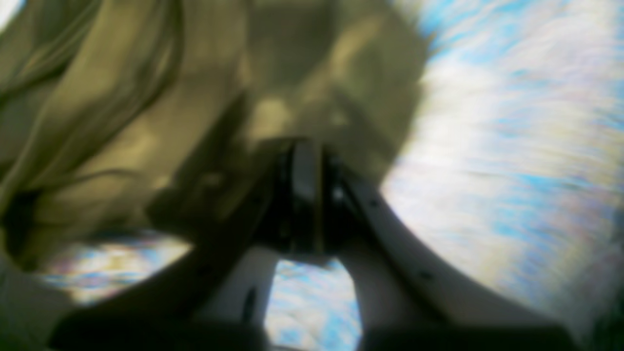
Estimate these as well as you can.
How far does the surface at column 326, row 330 lie from the point of view of this shot, in cm? Use a full sentence.
The estimated depth of the surface at column 326, row 330 from the camera is 29.9 cm.
Determine whether the surface at column 282, row 326 is located at a distance greater than 10 cm from the camera. (Y/N)
Y
What distance is the surface at column 309, row 286 from the camera at, in cm? Use a full sentence.
The distance from the camera to the surface at column 309, row 286 is 26.5 cm.
How far off is the surface at column 282, row 326 from the surface at column 309, row 286, in cm? Use a full sentence.
The surface at column 309, row 286 and the surface at column 282, row 326 are 5.6 cm apart.
In the actual world, the surface at column 326, row 330 is how far from the surface at column 345, row 324, in cm? Use a full sentence.
The direct distance between the surface at column 326, row 330 and the surface at column 345, row 324 works out to 2.3 cm.
how far away is the surface at column 345, row 324 from the camera in this shot
Give it in cm. Use a full sentence.
In camera coordinates, the surface at column 345, row 324 has a depth of 30.4 cm.
